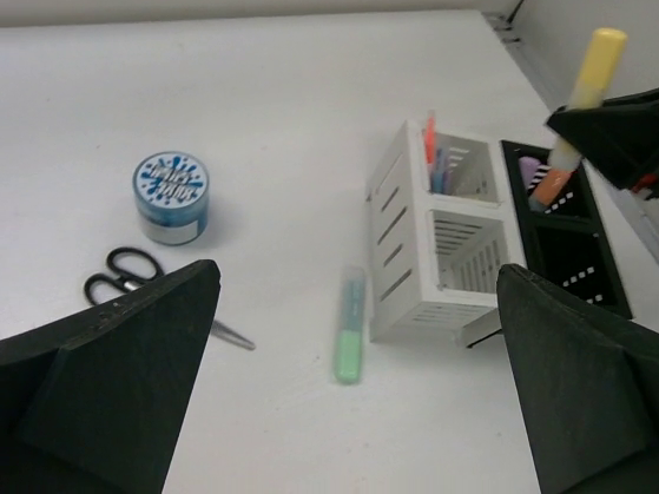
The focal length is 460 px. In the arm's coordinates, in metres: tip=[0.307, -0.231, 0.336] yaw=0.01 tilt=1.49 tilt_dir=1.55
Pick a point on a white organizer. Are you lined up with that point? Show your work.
White organizer: at (456, 228)
Spot straight below the gripper: (242, 430)
Error right in the picture: about 0.160 m
Error up in the picture: about 0.170 m
Picture right, in the arm's axes = (cos(yaw), sin(yaw)) = (cos(0.01), sin(0.01)) = (1.000, 0.010)
Picture up, in the arm's axes = (-sin(yaw), cos(yaw)) = (-0.010, 1.000)
Move = error right * picture right + error up * picture up = 0.160 * (1.000, 0.010) + 0.170 * (-0.010, 1.000) = (0.158, 0.172) m
Target = tip + move = (0.307, -0.231) + (0.158, 0.172) = (0.465, -0.059) m
Distance to move = sqrt(0.158^2 + 0.172^2) = 0.234 m
Lined up (within 0.02 m)? 0.234 >= 0.02, so no
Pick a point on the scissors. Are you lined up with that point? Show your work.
Scissors: at (126, 281)
Spot straight below the gripper: (242, 430)
Error right in the picture: about -0.124 m
Error up in the picture: about 0.115 m
Picture right, in the arm's axes = (cos(yaw), sin(yaw)) = (cos(0.01), sin(0.01)) = (1.000, 0.010)
Picture up, in the arm's axes = (-sin(yaw), cos(yaw)) = (-0.010, 1.000)
Move = error right * picture right + error up * picture up = -0.124 * (1.000, 0.010) + 0.115 * (-0.010, 1.000) = (-0.125, 0.114) m
Target = tip + move = (0.307, -0.231) + (-0.125, 0.114) = (0.182, -0.117) m
Distance to move = sqrt((-0.125)^2 + 0.114^2) = 0.169 m
Lined up (within 0.02 m)? 0.169 >= 0.02, so no
